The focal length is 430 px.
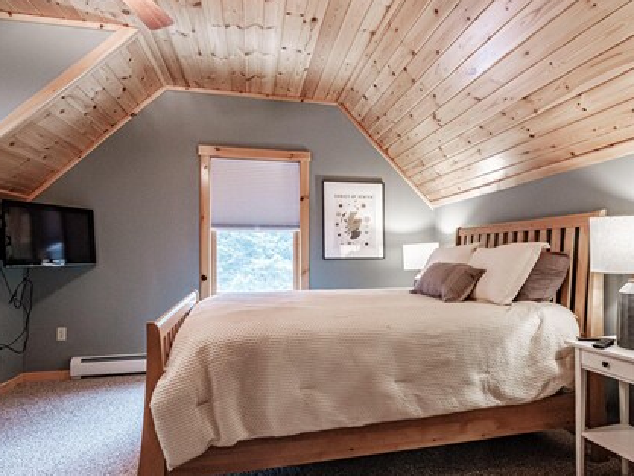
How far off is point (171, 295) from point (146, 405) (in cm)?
260

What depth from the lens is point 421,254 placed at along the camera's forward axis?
416 centimetres

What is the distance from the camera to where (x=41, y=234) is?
377 cm

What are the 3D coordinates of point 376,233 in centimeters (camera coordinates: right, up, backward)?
(66, 5, -459)

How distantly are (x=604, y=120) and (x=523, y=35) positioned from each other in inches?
26.0

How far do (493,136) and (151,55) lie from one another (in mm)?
2747

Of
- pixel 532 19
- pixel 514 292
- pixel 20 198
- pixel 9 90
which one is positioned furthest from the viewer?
pixel 20 198

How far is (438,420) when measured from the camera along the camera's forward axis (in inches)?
78.9

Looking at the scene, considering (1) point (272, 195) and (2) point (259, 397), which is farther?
(1) point (272, 195)

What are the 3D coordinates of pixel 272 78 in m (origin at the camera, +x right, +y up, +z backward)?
(-0.38, 1.45, -4.02)

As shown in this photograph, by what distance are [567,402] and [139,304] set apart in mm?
3632

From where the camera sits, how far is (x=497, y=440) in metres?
2.43

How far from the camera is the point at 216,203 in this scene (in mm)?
4450

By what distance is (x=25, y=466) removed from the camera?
2.44 m

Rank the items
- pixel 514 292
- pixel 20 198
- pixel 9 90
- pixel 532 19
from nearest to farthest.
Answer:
pixel 532 19 < pixel 514 292 < pixel 9 90 < pixel 20 198

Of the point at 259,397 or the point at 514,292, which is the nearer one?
the point at 259,397

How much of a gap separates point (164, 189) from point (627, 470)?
4.13 m

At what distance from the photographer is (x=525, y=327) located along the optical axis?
2063 millimetres

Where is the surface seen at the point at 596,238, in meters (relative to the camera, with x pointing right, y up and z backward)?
(1.31, 0.00, -1.86)

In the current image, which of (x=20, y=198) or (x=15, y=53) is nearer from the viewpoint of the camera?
(x=15, y=53)

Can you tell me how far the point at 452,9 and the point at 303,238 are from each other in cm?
265

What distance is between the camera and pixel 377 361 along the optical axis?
6.27 ft

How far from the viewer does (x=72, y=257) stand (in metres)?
3.97
